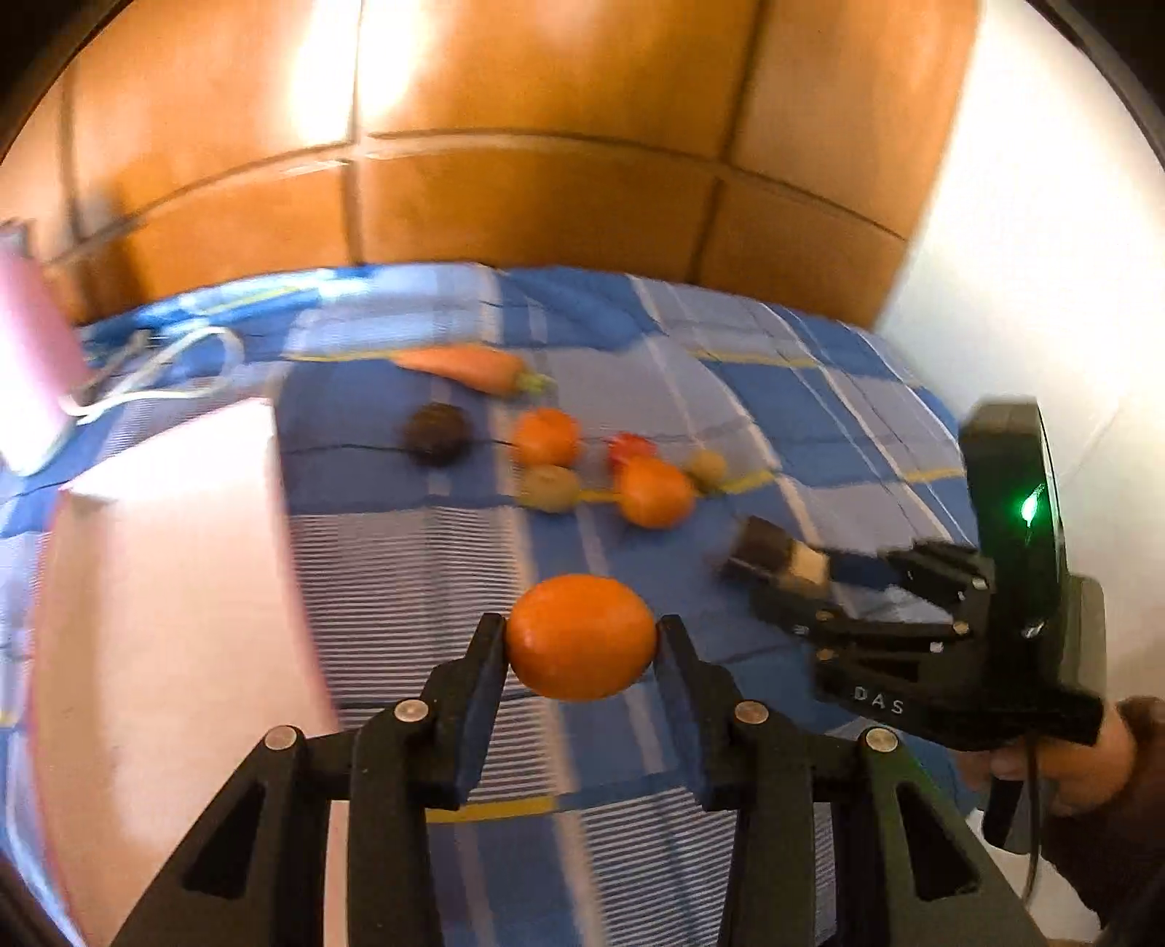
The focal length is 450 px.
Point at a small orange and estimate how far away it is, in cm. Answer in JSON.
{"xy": [580, 636], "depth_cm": 10.1}
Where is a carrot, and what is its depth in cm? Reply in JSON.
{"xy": [487, 369], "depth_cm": 28.5}
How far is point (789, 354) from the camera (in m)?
0.409
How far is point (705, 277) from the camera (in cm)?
48.9
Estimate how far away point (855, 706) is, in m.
0.124
